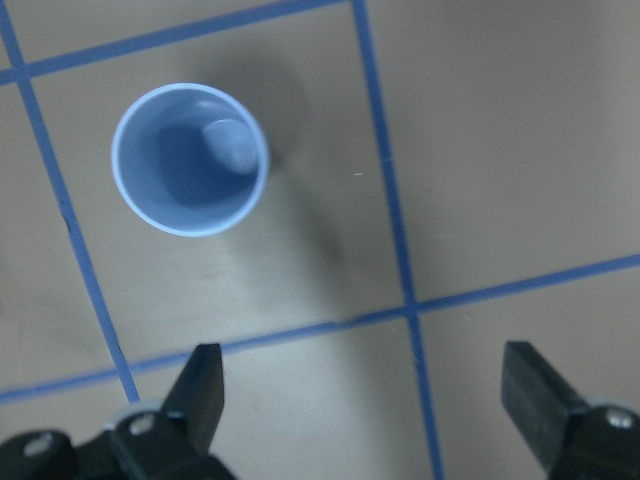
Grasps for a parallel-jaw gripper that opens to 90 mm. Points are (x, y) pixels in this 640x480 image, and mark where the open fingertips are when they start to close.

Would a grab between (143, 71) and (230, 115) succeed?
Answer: No

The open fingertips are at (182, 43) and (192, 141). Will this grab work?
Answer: Yes

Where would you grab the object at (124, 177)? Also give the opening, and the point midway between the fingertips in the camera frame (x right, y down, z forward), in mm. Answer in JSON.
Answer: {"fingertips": [[138, 220], [274, 203]], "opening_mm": 84, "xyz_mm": [-75, -16, 287]}

